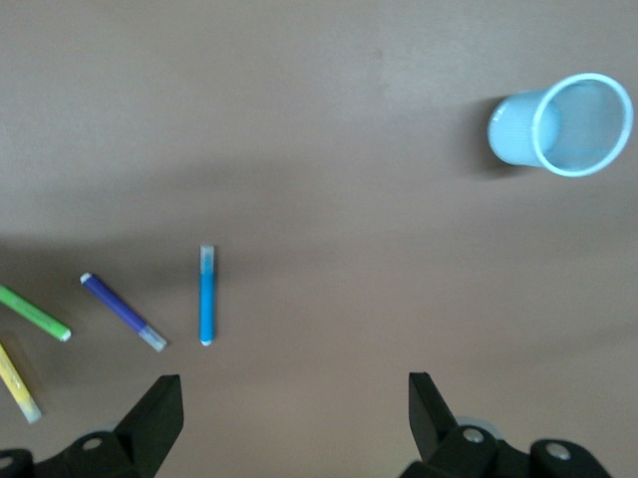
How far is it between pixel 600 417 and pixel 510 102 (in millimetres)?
479

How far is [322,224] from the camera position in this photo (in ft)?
1.523

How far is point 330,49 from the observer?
1.343ft

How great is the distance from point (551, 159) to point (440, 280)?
186 mm

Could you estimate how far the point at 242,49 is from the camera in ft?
1.338

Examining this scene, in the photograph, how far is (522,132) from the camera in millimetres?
365

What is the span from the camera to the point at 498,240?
1.558 feet

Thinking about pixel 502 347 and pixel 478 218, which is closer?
pixel 478 218

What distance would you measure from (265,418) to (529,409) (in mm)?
378

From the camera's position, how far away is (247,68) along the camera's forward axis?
0.413m

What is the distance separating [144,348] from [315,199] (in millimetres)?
301

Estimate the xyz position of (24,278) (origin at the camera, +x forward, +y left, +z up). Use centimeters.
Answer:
(47.4, 36.9, -4.7)

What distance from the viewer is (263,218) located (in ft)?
1.511

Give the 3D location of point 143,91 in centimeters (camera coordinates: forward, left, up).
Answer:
(41.7, 19.4, 16.3)

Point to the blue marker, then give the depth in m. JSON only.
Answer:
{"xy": [206, 295], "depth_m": 0.478}

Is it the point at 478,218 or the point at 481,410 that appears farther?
the point at 481,410

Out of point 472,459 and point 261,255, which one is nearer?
point 472,459

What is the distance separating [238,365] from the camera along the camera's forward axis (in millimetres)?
517
